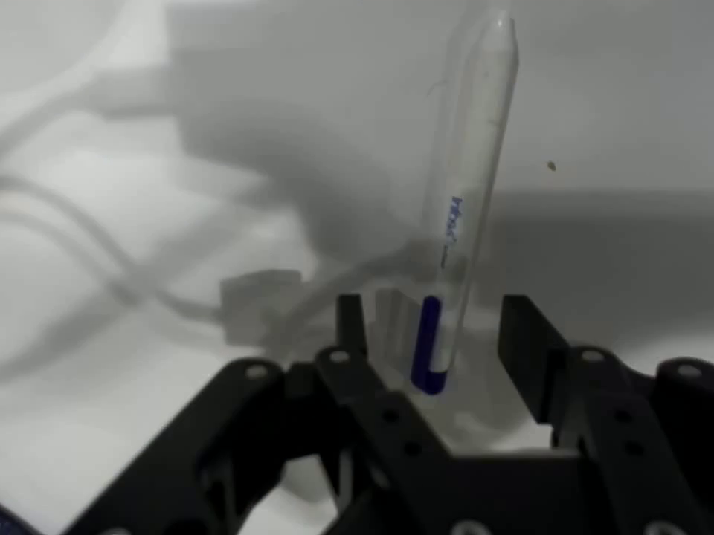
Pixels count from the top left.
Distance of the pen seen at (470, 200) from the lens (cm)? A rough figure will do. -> 17
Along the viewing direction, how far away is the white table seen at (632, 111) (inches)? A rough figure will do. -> 6
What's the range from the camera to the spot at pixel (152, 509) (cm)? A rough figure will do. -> 8
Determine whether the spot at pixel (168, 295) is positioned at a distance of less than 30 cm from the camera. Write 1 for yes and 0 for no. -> 1
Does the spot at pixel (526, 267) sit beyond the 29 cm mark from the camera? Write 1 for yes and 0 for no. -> 0
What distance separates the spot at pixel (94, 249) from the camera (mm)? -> 186
